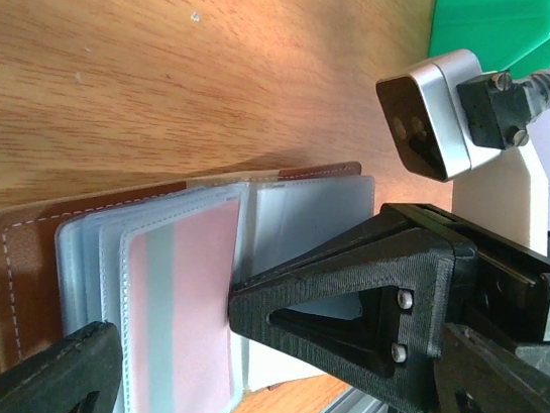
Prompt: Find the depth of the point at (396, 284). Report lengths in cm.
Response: 13.0 centimeters

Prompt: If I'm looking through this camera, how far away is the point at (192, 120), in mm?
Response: 130 millimeters

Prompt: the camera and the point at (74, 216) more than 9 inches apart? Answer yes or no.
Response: No

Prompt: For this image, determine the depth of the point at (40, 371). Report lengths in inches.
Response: 2.8 inches

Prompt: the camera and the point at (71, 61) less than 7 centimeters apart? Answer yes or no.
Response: No

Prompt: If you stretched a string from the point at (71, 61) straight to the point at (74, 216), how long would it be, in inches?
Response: 1.5 inches

